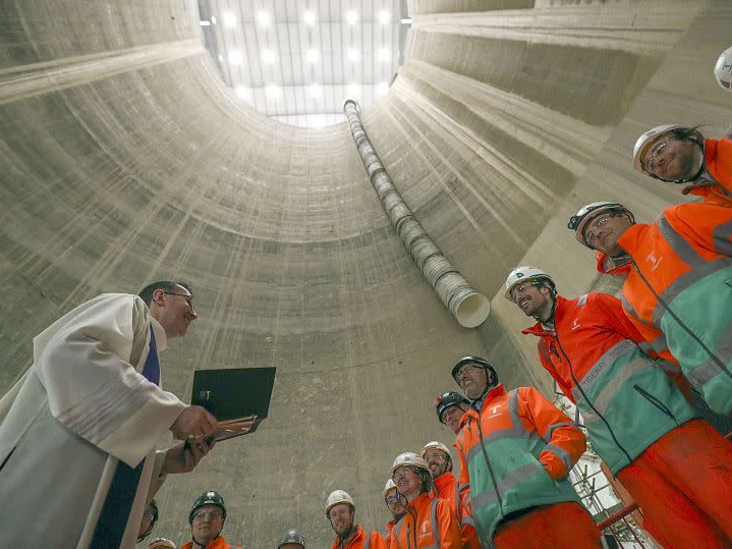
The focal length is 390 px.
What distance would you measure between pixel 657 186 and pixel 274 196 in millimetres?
6569

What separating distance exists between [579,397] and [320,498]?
329 cm

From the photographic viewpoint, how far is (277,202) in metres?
7.96

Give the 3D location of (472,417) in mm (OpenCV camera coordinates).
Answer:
(759, 1012, 2749)

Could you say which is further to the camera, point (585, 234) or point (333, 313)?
point (333, 313)

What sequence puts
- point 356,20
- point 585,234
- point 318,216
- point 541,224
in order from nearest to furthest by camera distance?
point 585,234
point 541,224
point 318,216
point 356,20

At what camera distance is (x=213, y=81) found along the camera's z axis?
10110mm

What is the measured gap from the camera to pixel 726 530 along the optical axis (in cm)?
163

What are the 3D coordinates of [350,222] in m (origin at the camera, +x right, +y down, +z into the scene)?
(-0.31, -1.05, 7.86)

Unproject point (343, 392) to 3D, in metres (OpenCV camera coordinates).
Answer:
(-0.31, 1.62, 5.33)

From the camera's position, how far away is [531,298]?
9.17 ft

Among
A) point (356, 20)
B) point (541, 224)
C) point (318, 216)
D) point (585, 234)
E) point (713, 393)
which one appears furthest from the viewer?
point (356, 20)

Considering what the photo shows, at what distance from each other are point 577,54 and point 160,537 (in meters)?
6.92

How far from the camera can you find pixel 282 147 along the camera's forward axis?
1011cm

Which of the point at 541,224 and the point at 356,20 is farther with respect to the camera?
the point at 356,20

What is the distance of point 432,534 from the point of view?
9.50ft

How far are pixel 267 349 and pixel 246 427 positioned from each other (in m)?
4.02

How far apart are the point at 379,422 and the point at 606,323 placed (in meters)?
3.35

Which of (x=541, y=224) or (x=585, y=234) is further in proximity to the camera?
(x=541, y=224)

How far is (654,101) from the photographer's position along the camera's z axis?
3.38 metres

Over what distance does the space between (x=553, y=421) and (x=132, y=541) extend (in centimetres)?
225

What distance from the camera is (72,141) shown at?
4960mm

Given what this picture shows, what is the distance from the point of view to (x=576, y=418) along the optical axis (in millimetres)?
3173
